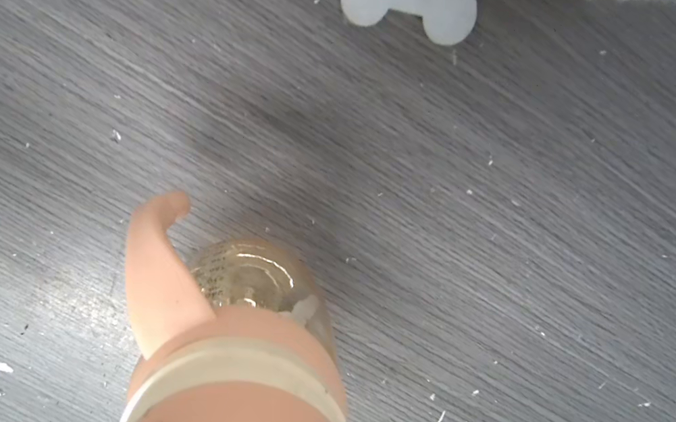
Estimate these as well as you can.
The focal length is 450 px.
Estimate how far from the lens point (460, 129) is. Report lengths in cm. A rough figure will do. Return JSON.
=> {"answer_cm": 21}
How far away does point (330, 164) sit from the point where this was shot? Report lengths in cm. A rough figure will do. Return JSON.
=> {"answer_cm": 20}
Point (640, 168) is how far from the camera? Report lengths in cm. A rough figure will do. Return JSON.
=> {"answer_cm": 23}
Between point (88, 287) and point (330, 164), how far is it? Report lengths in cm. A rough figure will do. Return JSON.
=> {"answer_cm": 12}
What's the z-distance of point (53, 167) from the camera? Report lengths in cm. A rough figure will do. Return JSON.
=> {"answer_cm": 18}
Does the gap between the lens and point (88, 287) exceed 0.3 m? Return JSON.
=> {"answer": false}
